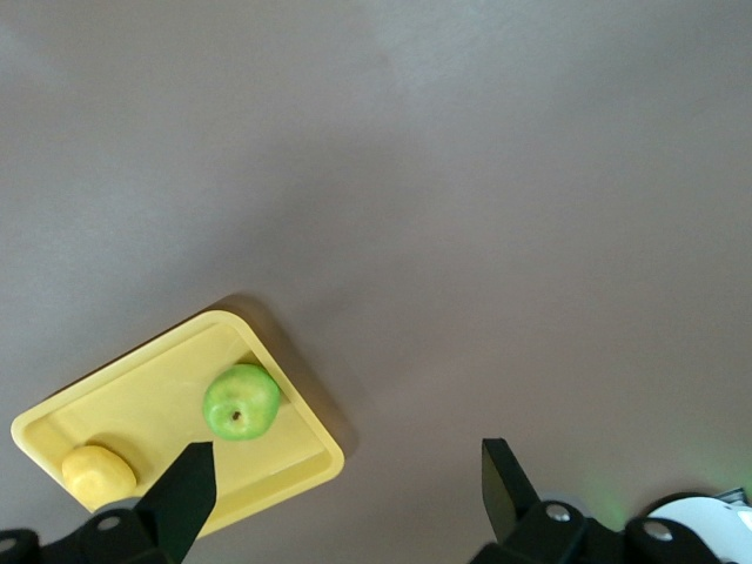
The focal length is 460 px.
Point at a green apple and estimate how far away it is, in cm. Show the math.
Position in the image: (241, 400)
Opposite edges: (203, 402), (279, 402)
Size in pixels = 279 − 203 = 76 px
Actual size ≈ 7.8 cm
Distance = focal length × actual size ÷ size in pixels = 460 × 7.8 ÷ 76 = 47.2 cm
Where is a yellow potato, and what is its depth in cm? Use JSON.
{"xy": [98, 476], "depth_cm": 54.6}
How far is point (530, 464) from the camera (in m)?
0.601
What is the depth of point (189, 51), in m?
0.412
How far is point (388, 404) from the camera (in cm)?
56.1
